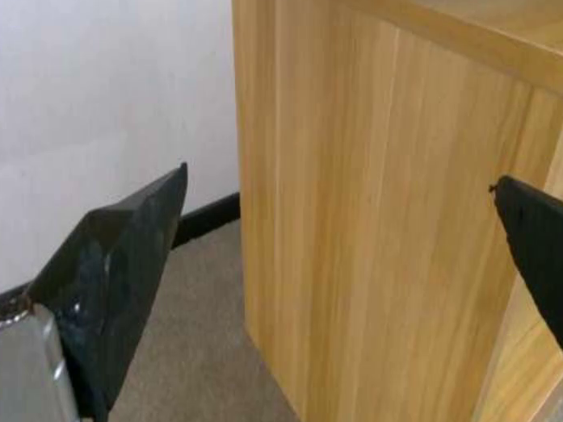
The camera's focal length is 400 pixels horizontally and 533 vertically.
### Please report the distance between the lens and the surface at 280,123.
I'd say 43.9cm.

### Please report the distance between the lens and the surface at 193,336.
I'd say 68.9cm.

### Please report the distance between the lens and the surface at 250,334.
I'd say 68.4cm.

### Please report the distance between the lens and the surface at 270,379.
I'd say 63.3cm.

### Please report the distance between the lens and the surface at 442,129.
I'd say 25.9cm.

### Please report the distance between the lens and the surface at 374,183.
I'd say 33.1cm.

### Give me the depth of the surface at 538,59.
It's about 18.8cm away.

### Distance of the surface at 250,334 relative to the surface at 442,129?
About 49.6cm, straight-line.

